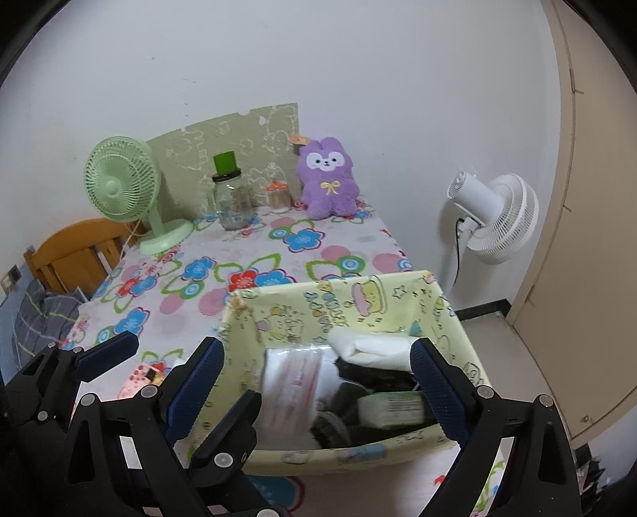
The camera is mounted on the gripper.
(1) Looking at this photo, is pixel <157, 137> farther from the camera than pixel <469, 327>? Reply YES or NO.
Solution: NO
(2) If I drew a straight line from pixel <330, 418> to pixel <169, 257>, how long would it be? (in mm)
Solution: approximately 506 mm
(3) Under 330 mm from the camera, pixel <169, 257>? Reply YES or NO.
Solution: NO
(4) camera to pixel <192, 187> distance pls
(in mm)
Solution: approximately 619 mm
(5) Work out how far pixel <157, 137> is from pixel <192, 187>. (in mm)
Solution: approximately 199 mm
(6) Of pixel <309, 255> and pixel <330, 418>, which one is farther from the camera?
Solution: pixel <309, 255>
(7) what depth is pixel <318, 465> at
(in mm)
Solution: approximately 102 mm
